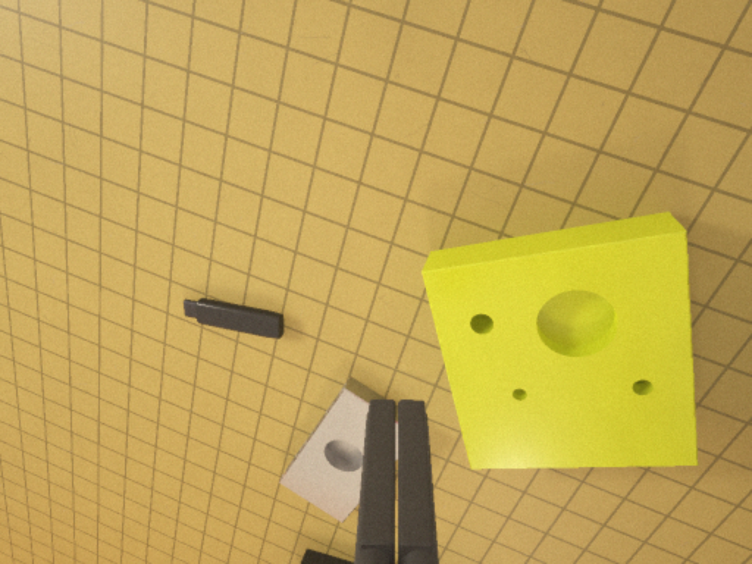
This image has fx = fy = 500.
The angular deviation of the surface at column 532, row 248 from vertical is 2 deg.
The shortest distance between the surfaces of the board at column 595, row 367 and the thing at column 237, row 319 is 2.6 in.
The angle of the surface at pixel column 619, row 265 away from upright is 90 deg.
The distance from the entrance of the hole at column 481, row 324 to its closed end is 0.4 in.
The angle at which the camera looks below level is 61 deg.
